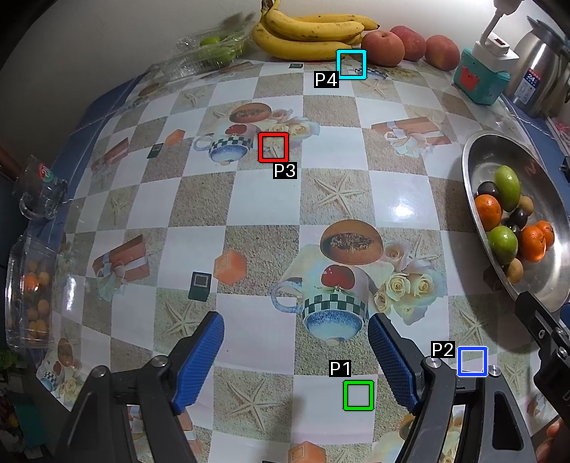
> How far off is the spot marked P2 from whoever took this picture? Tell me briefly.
About 131 millimetres from the camera.
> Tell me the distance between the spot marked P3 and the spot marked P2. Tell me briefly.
About 294 millimetres apart.
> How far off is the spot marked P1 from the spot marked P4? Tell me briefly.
Somewhere around 433 millimetres.
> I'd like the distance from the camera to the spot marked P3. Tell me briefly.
The camera is 238 millimetres from the spot marked P3.
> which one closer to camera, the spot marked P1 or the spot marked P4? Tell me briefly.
That would be the spot marked P1.
